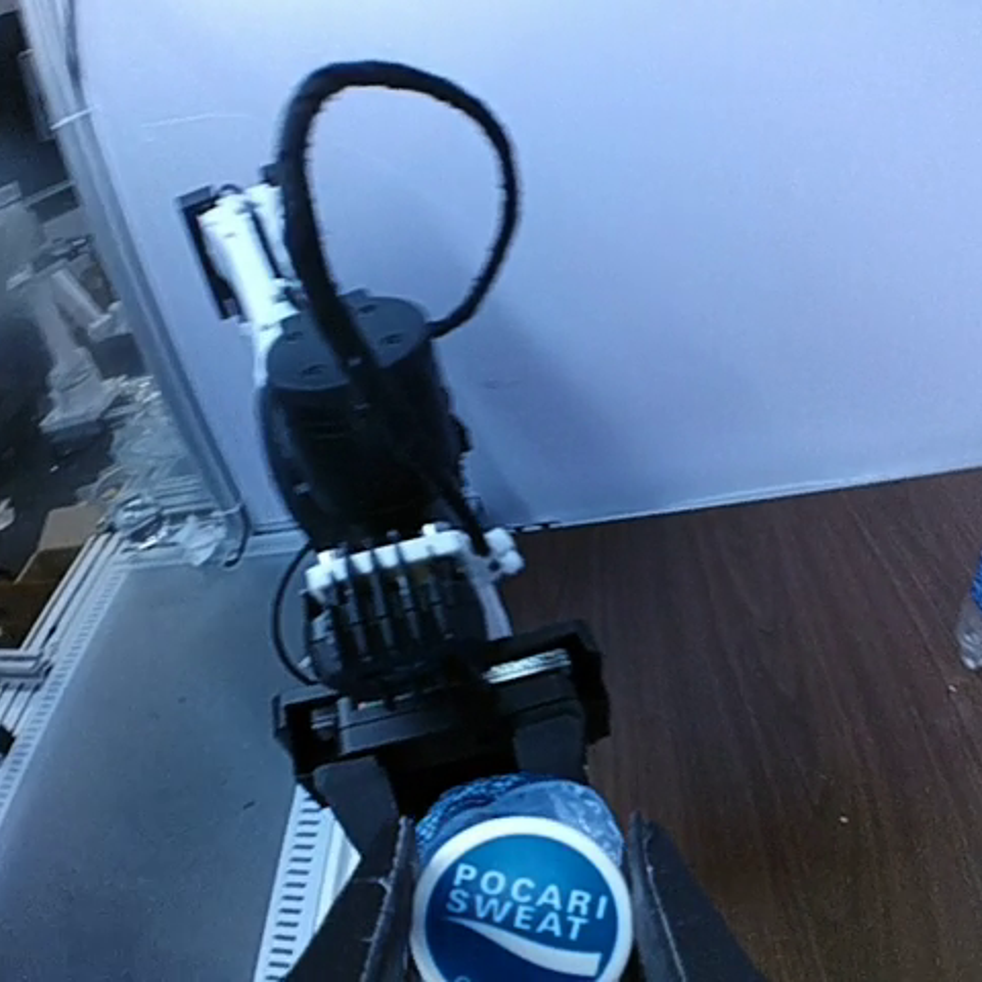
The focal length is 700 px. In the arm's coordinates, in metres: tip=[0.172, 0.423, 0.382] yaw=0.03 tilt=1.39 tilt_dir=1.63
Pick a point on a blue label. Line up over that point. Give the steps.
Blue label: pixel (522, 901)
Where the gripper would land: (517, 858)
Gap right in the image ≈ 0.002 m
Gap up in the image ≈ -0.010 m
Image right, in the arm's axes = (cos(yaw), sin(yaw)) = (cos(0.03), sin(0.03)) = (1.000, 0.030)
Image up, in the arm's axes = (-sin(yaw), cos(yaw)) = (-0.030, 1.000)
Move = gap right × image right + gap up × image up = 0.002 × (1.000, 0.030) + (-0.010) × (-0.030, 1.000) = (0.002, -0.010) m
Target = tip + move = (0.172, 0.423) + (0.002, -0.010) = (0.174, 0.413) m
Distance to move = √(0.002² + (-0.010)²) = 0.010 m
Already lined up (within 0.02 m)? 0.010 < 0.02, so yes
